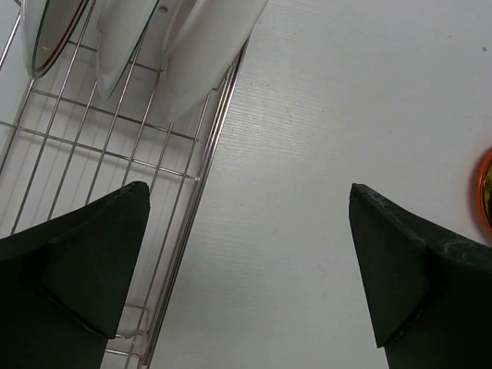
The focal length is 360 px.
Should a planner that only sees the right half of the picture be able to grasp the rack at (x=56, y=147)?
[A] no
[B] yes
[A]
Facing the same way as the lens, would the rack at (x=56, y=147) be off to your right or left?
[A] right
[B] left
[B]
